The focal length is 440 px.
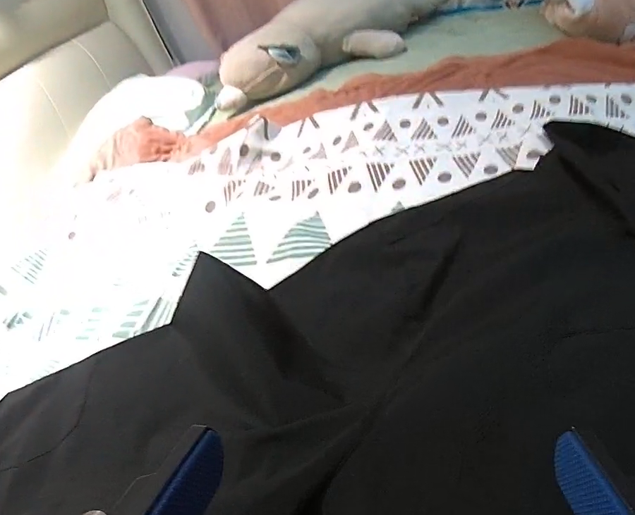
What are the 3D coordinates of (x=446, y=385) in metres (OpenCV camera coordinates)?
(0.055, 0.055, 0.178)

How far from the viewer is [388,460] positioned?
16.6cm

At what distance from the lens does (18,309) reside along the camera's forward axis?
47.8cm

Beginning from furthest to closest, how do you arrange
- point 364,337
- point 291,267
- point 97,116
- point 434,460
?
point 97,116 > point 291,267 > point 364,337 > point 434,460

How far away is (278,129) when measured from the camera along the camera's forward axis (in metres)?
0.557

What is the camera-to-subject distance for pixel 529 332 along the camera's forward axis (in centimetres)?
18.3

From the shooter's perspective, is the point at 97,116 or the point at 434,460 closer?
the point at 434,460

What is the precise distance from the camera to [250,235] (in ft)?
1.278

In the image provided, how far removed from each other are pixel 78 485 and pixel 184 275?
0.206 meters

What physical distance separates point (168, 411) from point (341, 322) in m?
0.120

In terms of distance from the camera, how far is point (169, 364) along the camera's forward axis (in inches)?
10.98

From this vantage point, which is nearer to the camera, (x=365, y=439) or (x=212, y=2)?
(x=365, y=439)

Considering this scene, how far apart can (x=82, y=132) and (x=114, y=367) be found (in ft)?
2.984

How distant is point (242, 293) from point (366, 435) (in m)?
0.118

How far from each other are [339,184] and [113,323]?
24.7cm

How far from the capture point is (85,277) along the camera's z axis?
0.487m

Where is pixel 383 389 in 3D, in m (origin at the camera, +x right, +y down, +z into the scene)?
(0.030, 0.062, 0.197)

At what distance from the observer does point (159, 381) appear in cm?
27.0

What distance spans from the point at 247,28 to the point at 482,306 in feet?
4.358

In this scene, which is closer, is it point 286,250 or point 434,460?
point 434,460

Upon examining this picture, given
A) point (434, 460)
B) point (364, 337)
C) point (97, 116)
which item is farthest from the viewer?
point (97, 116)

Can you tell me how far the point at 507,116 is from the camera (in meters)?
0.412

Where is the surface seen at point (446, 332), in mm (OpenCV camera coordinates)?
(62, 36, 203)
